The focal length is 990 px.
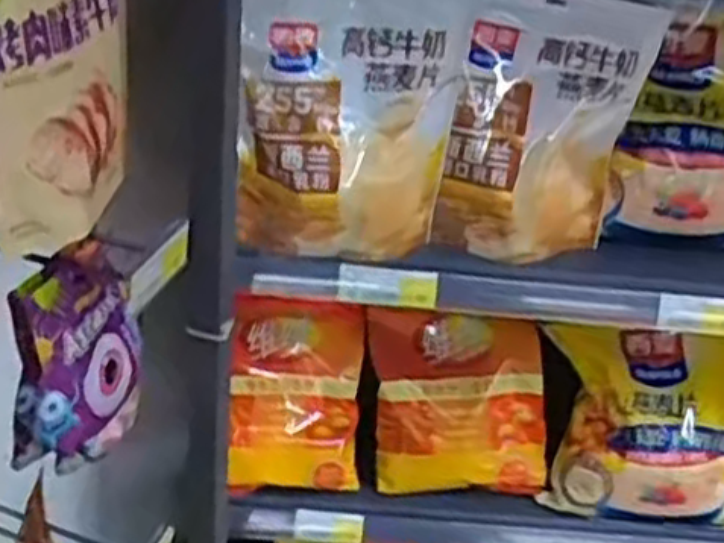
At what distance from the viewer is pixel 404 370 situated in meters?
1.25

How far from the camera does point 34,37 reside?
61.4cm

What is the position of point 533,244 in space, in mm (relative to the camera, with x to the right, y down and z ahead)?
(181, -28, 1055)

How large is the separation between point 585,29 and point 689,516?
0.61 meters

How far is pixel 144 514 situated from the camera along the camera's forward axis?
58.66 inches

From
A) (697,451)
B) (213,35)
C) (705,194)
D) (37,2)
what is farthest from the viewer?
(697,451)

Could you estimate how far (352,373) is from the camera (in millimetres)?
1226

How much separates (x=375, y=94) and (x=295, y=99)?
0.08 metres

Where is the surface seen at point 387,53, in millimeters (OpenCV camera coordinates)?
(24, -202, 919)

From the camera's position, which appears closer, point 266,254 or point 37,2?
point 37,2

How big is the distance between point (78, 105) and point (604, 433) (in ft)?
2.63

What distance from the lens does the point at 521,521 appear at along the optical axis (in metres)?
1.24

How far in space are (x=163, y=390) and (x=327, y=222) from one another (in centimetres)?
47.5

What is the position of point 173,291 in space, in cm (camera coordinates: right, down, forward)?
(-15.7, 1.7, 82.6)

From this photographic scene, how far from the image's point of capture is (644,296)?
102.3 cm

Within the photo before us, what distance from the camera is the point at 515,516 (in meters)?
1.24

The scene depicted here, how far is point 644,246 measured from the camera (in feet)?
3.54

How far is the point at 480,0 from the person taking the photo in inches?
35.56

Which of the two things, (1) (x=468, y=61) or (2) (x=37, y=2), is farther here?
(1) (x=468, y=61)

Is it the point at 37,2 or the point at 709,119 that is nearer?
the point at 37,2

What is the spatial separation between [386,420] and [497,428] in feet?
0.45

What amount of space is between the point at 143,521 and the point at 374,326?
20.99 inches

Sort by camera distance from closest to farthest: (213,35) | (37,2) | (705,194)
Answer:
(37,2), (213,35), (705,194)
